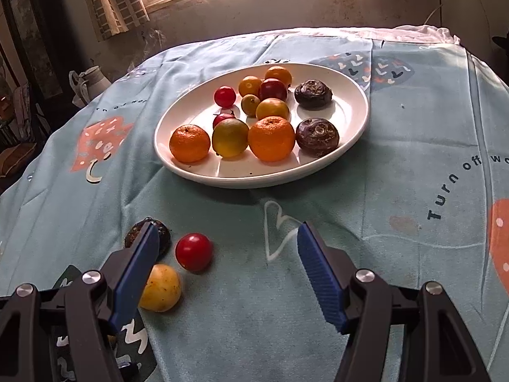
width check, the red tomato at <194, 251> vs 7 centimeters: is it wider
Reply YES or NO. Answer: NO.
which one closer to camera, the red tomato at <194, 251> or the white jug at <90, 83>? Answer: The red tomato.
